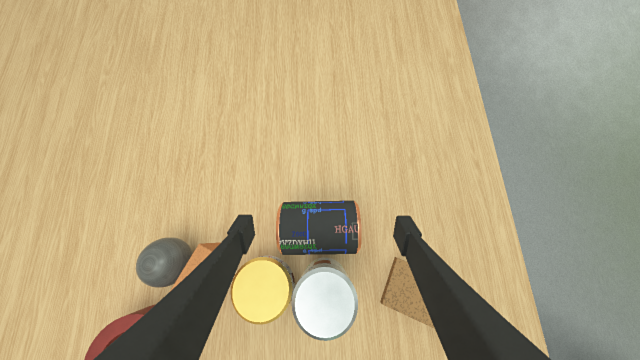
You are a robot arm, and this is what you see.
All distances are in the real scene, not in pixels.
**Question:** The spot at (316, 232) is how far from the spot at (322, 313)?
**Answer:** Around 0.09m

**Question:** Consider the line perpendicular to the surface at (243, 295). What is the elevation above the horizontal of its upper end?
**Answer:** Around 90°

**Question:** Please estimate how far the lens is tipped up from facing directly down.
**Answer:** Around 15°

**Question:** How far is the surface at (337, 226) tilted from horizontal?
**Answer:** Around 2°

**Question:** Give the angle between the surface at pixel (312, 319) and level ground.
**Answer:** Around 0°

